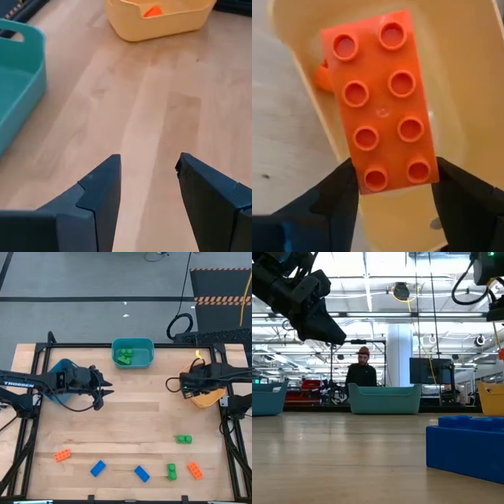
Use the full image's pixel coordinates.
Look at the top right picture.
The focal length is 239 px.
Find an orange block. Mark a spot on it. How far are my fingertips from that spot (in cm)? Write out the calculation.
Where the fingertips would meet: pixel (394, 165), depth ≈ 10.9 cm
Orange block: pixel (381, 102), depth ≈ 8.2 cm
Forward = object depth - fingertip depth = 8.2 - 10.9 = -2.7 cm
Right of the fingertips ≈ -0.7 cm
Down from the fingertips ≈ -2.6 cm
Total distance = √(forward² + right² + down²) = √((-2.7)² + (-0.7)² + (-2.6)²) = 3.8 cm
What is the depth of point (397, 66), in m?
0.079
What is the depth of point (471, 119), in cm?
22.4
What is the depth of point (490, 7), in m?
0.161
